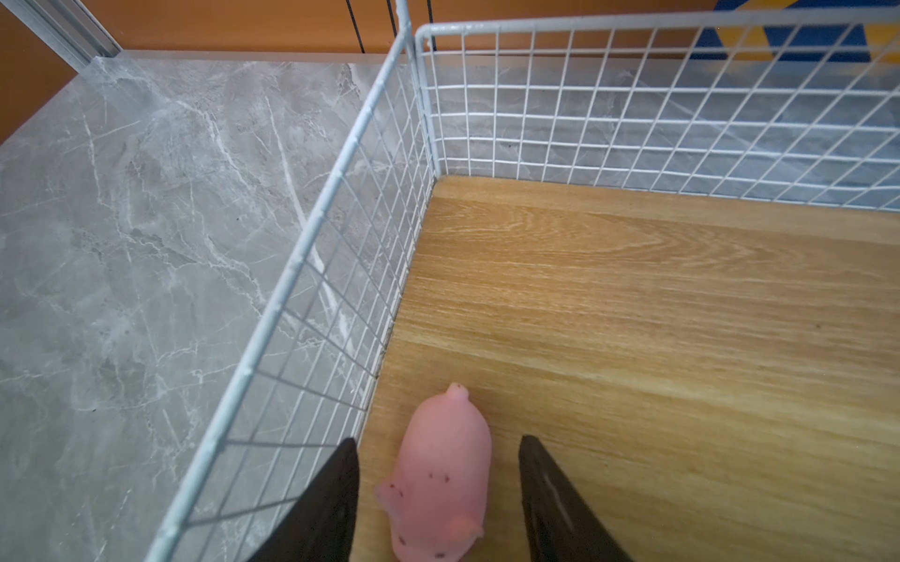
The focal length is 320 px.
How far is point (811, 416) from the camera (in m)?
0.11
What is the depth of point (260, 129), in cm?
24.1
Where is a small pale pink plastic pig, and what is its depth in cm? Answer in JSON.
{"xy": [432, 496], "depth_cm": 9.1}
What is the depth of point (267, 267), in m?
0.18
